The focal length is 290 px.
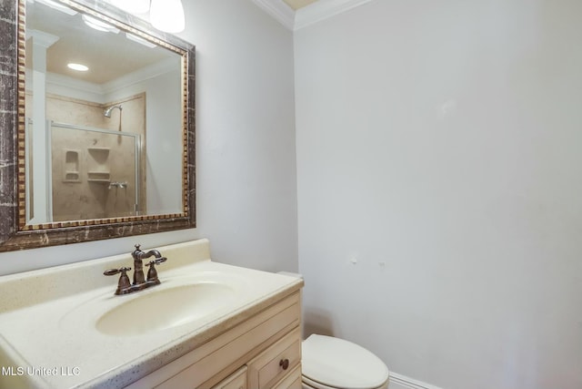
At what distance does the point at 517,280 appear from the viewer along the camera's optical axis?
1.33 meters

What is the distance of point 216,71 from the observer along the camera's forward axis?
57.2 inches

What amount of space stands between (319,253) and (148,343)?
1.41 meters

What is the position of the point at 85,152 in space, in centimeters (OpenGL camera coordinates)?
(-70, 14, -99)

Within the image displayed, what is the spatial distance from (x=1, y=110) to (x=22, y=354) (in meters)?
0.66

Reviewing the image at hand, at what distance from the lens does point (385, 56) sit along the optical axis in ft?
5.38

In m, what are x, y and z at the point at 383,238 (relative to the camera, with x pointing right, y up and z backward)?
(0.53, -0.25, -1.66)

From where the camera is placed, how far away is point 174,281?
1.06 metres

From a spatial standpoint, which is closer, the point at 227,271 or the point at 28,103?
the point at 28,103

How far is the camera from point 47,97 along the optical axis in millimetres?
910

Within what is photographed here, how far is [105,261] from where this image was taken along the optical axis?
98 cm

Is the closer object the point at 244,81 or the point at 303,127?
the point at 244,81

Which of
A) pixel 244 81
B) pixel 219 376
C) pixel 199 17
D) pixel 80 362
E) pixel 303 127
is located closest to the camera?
pixel 80 362

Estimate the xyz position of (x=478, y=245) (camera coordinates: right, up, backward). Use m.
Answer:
(0.91, -0.25, -1.41)

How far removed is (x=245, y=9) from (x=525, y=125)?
1.52 m

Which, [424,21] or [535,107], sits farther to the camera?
[424,21]

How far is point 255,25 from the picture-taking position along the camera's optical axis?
169cm

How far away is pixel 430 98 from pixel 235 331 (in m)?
1.44

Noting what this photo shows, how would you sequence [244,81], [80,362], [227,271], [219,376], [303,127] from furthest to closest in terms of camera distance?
1. [303,127]
2. [244,81]
3. [227,271]
4. [219,376]
5. [80,362]

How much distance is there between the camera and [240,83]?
62.4 inches

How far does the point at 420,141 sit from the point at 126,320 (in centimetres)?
151

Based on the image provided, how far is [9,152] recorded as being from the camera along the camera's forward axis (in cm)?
82

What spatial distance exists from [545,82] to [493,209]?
587mm
